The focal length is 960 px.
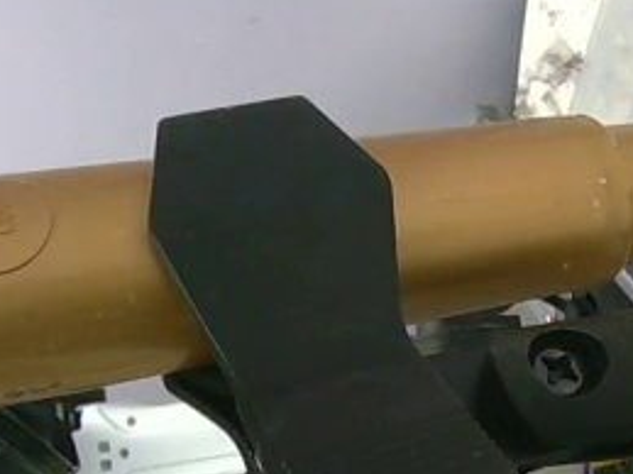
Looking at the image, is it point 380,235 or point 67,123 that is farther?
point 67,123

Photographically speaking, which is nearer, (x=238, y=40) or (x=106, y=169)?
(x=106, y=169)

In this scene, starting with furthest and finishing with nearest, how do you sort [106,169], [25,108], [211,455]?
1. [25,108]
2. [211,455]
3. [106,169]

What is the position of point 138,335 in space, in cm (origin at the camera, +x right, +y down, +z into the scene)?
(-2.5, 1.4, 13.7)

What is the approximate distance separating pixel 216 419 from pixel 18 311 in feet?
0.109

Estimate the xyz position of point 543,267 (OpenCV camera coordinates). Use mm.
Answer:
(39, 5, 164)

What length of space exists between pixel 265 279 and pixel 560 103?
50.0 cm

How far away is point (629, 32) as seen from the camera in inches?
16.66

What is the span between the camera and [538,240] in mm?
162

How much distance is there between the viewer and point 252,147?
0.146 meters

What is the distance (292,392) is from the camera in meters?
0.127

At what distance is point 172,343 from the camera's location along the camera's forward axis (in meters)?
0.140

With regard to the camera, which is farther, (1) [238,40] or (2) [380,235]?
(1) [238,40]

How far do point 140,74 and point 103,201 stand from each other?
561mm

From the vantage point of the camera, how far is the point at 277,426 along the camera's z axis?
0.123 metres

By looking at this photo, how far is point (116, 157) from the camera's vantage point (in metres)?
0.707

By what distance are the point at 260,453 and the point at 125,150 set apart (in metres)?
0.602

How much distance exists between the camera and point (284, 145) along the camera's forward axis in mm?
147

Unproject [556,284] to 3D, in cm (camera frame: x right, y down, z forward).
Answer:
(4.3, 0.8, 16.9)

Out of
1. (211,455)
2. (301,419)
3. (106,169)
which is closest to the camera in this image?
(301,419)

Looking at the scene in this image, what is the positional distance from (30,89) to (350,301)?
0.583 meters

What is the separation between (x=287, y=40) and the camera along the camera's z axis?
69.0 centimetres

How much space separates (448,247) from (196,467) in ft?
1.305
